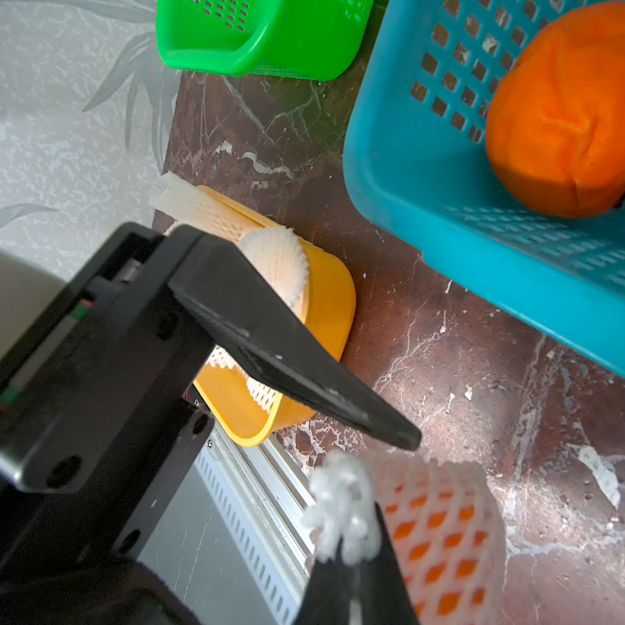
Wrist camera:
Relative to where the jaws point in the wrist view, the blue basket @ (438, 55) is 11.3 cm up.
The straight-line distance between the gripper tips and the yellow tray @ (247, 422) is 22.0 cm.
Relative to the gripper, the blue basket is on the right.
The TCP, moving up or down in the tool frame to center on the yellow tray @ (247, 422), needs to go 11.9 cm down.
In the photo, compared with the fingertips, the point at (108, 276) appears higher.
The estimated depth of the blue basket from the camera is 15.1 cm.
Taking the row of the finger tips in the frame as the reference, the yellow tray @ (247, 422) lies above it.
